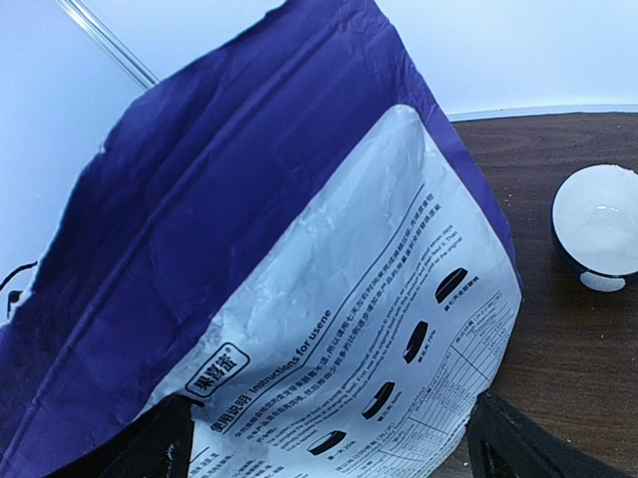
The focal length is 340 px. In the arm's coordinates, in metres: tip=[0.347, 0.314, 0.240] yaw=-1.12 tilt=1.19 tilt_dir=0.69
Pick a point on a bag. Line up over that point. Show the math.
Bag: pixel (282, 251)
Spot straight below the gripper: (388, 431)
Gap right in the image ≈ 0.012 m (as if seen from straight overhead; perspective puts the point's pixel left of the landing spot)
Gap up in the image ≈ 0.032 m
Image right, in the arm's axes = (cos(yaw), sin(yaw)) = (cos(-1.12), sin(-1.12)) = (0.436, -0.900)
Image up, in the arm's axes = (-sin(yaw), cos(yaw)) = (0.900, 0.436)
Move = gap right × image right + gap up × image up = 0.012 × (0.436, -0.900) + 0.032 × (0.900, 0.436) = (0.034, 0.003) m
Goal = tip + move = (0.347, 0.314) + (0.034, 0.003) = (0.381, 0.317) m
Distance to move = √(0.034² + 0.003²) = 0.034 m
Lined up before moving (within 0.02 m)? 0.034 ≥ 0.02, so no
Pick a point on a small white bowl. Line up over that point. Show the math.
Small white bowl: pixel (594, 211)
Spot straight below the gripper: (388, 431)
Gap right in the image ≈ 0.180 m
Gap up in the image ≈ 0.158 m
Image right, in the arm's axes = (cos(yaw), sin(yaw)) = (cos(-1.12), sin(-1.12)) = (0.436, -0.900)
Image up, in the arm's axes = (-sin(yaw), cos(yaw)) = (0.900, 0.436)
Move = gap right × image right + gap up × image up = 0.180 × (0.436, -0.900) + 0.158 × (0.900, 0.436) = (0.221, -0.093) m
Goal = tip + move = (0.347, 0.314) + (0.221, -0.093) = (0.568, 0.221) m
Distance to move = √(0.221² + (-0.093)²) = 0.240 m
Lined up before moving (within 0.02 m)? 0.240 ≥ 0.02, so no
